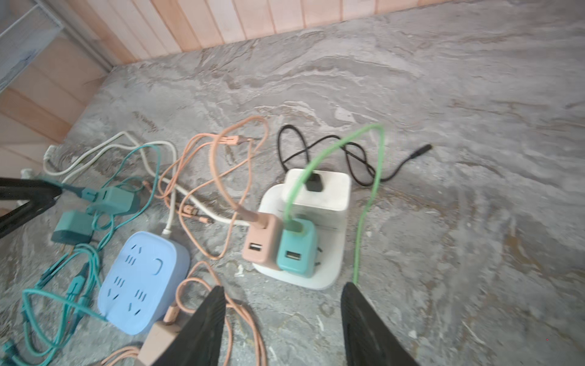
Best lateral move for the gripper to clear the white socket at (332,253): left.
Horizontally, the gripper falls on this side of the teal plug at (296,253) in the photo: left
